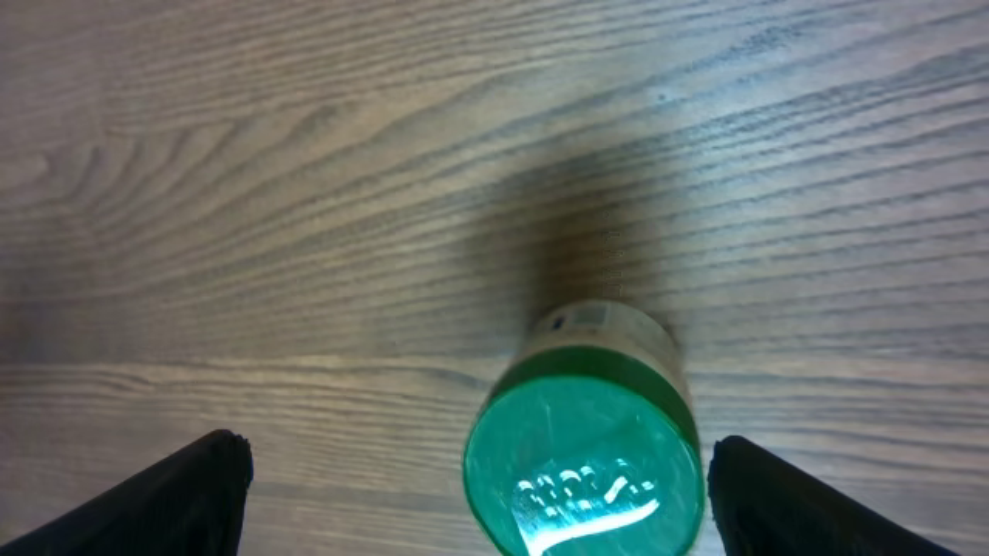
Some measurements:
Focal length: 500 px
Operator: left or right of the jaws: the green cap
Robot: right
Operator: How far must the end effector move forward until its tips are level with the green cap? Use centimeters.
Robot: roughly 2.3 cm
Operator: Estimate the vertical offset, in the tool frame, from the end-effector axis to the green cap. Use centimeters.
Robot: down: 2.9 cm
